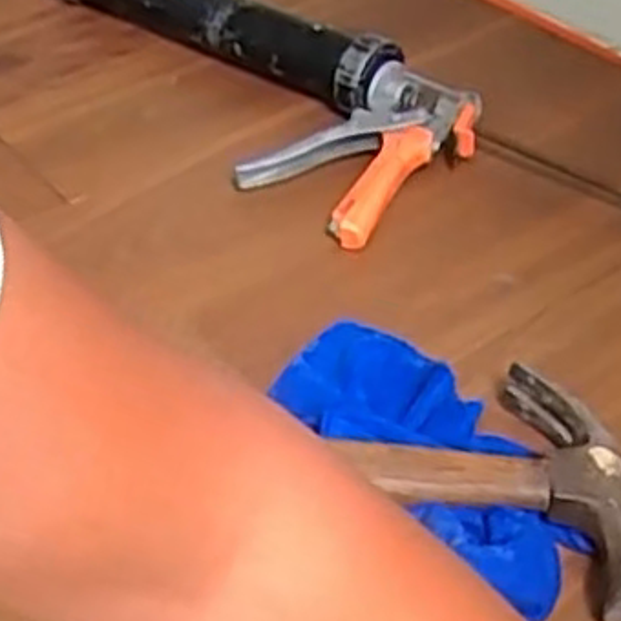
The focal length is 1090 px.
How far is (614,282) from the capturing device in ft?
2.25

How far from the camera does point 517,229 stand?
741 millimetres

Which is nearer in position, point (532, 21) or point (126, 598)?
point (126, 598)

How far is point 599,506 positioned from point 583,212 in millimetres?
281

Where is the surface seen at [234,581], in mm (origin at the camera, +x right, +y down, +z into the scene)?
(-21, 75, 301)

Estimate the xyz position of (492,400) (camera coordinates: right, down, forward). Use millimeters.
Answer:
(105, 52, 620)

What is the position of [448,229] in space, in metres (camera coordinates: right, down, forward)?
(0.096, -0.056, 0.746)

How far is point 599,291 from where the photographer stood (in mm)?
684

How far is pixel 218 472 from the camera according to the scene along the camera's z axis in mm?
288

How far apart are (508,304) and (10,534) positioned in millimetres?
478

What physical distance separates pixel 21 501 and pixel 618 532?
13.59 inches

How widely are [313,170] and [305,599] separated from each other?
51.6cm

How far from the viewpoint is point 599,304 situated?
2.214 ft

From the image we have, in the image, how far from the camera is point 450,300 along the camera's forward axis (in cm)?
69.2

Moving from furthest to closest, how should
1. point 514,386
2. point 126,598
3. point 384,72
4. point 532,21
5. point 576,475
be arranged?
point 532,21 → point 384,72 → point 514,386 → point 576,475 → point 126,598

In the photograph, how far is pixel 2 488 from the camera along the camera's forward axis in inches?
9.80

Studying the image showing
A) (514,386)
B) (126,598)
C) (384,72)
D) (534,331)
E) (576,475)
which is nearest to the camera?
(126,598)

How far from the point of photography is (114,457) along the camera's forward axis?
0.861 ft

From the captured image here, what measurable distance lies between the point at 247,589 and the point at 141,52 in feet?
2.47

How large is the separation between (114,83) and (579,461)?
60.0 centimetres

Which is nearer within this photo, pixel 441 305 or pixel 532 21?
pixel 441 305

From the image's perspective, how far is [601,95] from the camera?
0.86 m
